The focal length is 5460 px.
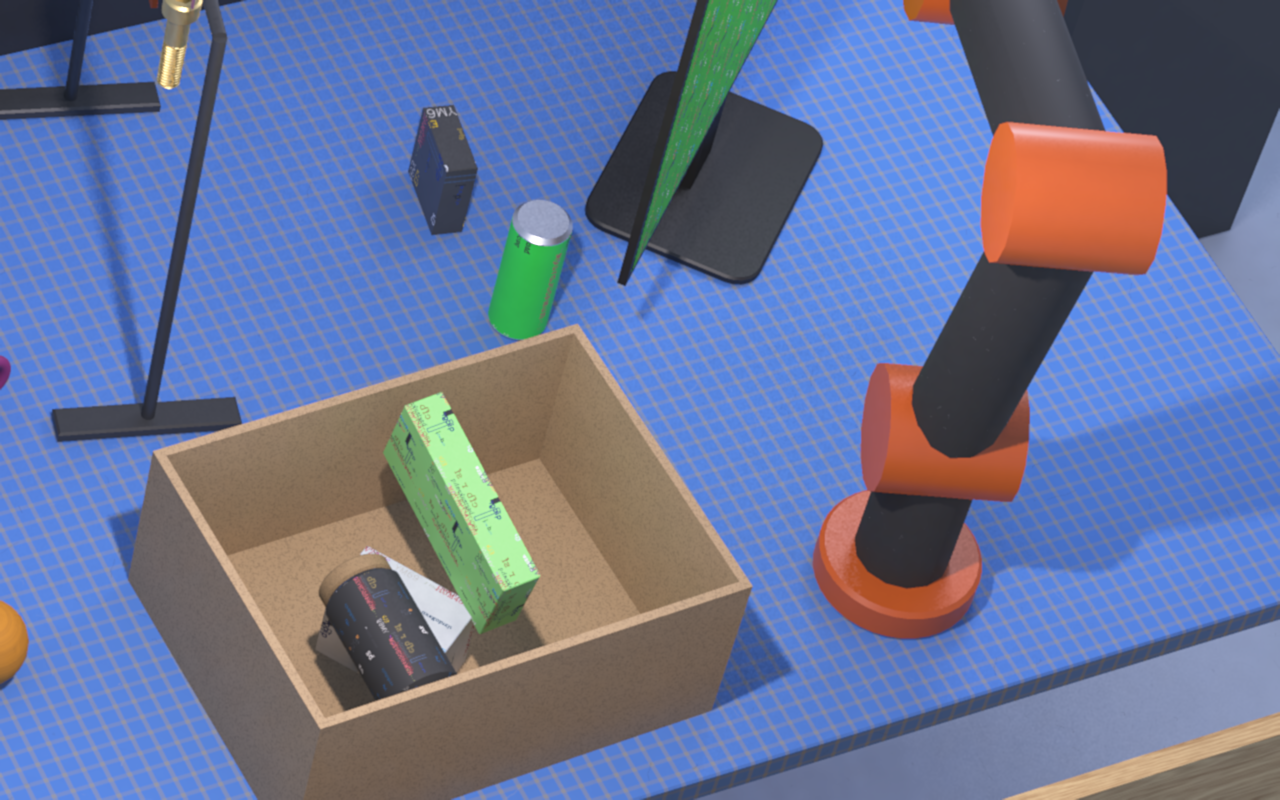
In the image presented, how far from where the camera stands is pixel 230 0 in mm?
5000

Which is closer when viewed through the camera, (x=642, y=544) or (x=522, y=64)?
(x=642, y=544)

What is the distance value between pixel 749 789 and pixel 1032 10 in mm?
1515

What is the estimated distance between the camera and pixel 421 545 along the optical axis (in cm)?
463.0

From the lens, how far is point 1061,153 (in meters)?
4.170

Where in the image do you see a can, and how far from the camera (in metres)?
(530, 269), 4.730 metres

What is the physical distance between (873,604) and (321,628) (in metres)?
0.480

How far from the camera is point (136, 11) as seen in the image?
16.235 ft

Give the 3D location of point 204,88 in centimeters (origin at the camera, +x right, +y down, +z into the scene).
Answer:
(-34.7, -24.8, 434.5)

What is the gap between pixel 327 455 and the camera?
4.543 m

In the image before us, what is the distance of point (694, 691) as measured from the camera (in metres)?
4.537

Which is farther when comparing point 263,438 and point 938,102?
point 938,102

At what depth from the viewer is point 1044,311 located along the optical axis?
169.00 inches

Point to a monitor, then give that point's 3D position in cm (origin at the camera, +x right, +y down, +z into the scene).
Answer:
(706,158), at (6.1, -22.0, 497.5)

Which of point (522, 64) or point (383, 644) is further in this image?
point (522, 64)

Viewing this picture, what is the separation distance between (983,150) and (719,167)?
26.4 centimetres

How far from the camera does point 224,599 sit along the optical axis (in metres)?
4.375

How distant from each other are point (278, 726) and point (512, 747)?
0.699 ft

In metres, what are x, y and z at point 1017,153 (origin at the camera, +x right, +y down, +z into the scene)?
(0.288, -0.188, 4.161)
